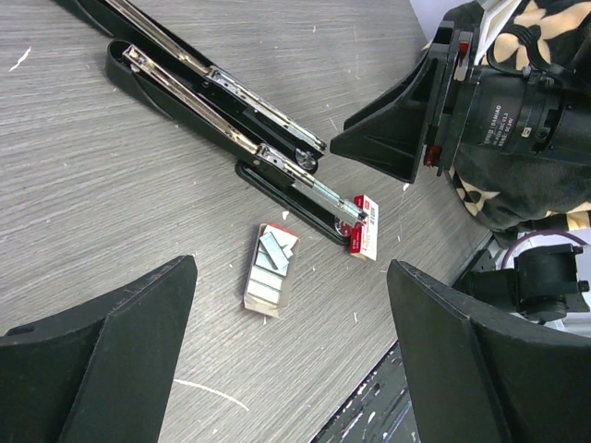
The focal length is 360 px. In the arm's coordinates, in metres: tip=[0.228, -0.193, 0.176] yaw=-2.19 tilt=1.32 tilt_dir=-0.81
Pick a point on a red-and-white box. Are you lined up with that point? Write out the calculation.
Red-and-white box: pixel (364, 234)
Spot straight below the gripper: (162, 307)
Offset right in the picture ≈ 0.200 m
Offset up in the picture ≈ 0.096 m
Picture right, in the arm's axes = (cos(yaw), sin(yaw)) = (cos(-2.19), sin(-2.19)) = (-0.580, -0.814)
Picture up, in the arm's axes = (-sin(yaw), cos(yaw)) = (0.814, -0.580)
Move = offset right × picture right + offset up × picture up = 0.200 × (-0.580, -0.814) + 0.096 × (0.814, -0.580) = (-0.038, -0.218) m
Target = tip + move = (0.228, -0.193) + (-0.038, -0.218) = (0.190, -0.411) m
Length of the move = √((-0.038)² + (-0.218)²) = 0.221 m
Lined up (within 0.02 m)? 0.221 ≥ 0.02, so no
